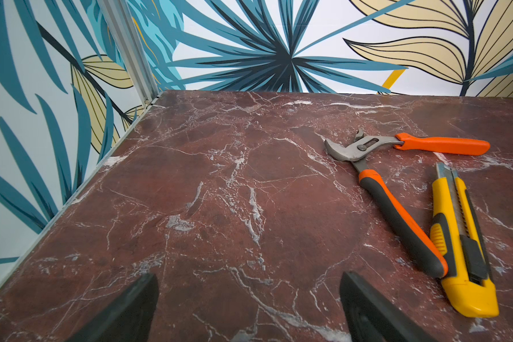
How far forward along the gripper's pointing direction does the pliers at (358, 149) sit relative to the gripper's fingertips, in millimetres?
Roughly 177 millimetres.

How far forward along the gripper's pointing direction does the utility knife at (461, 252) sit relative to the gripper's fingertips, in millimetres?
Roughly 52 millimetres.

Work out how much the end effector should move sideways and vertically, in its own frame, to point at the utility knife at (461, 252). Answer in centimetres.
The gripper should go 17.9 centimetres to the right and 4.2 centimetres down.

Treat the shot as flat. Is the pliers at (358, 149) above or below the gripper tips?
In the shot, the pliers at (358, 149) is above the gripper tips.

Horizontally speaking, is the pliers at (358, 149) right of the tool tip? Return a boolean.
true

